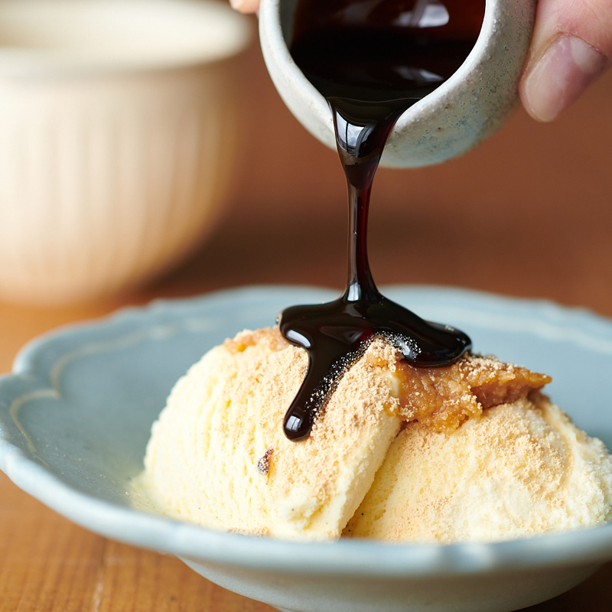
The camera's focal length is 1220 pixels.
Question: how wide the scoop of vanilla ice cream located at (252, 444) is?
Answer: 48 mm

